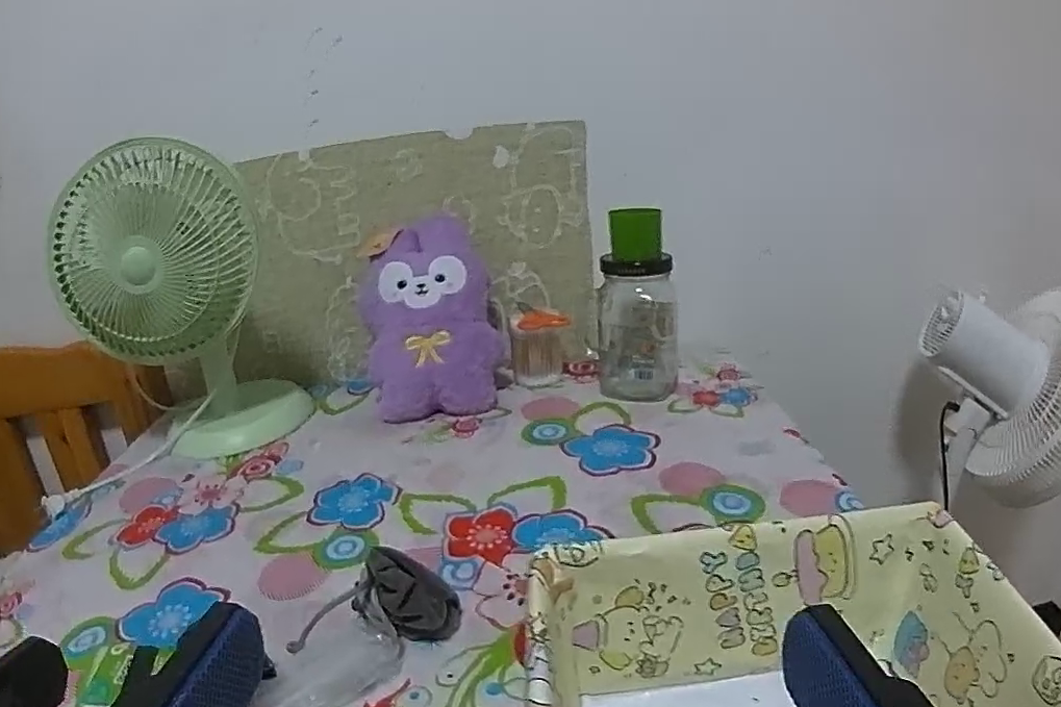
Give your best guess for how wide the purple plush toy near column 436, row 351 is. (in mm) Digits only.
125
Report the depth value at the green lid near column 633, row 229. (in mm) Digits only.
580
